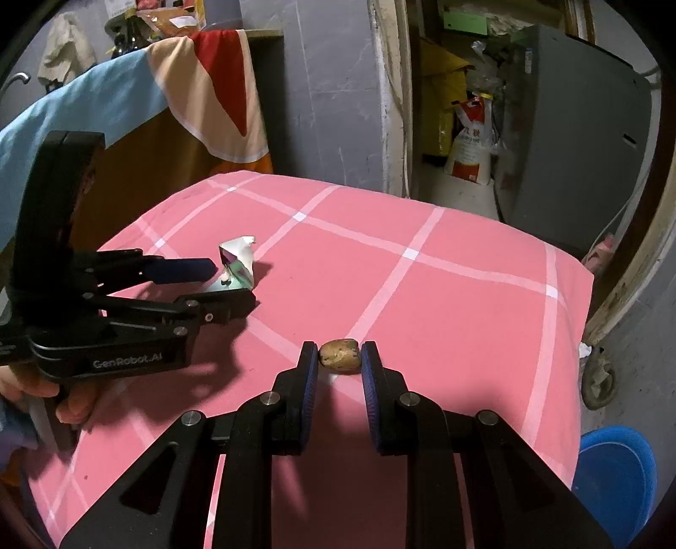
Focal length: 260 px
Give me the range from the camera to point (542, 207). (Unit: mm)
662mm
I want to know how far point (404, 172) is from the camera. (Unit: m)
0.533m
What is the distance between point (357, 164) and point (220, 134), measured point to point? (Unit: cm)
31.6cm
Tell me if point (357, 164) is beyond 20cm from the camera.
yep
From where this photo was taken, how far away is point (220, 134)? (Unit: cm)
36.3cm
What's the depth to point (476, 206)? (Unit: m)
1.051m
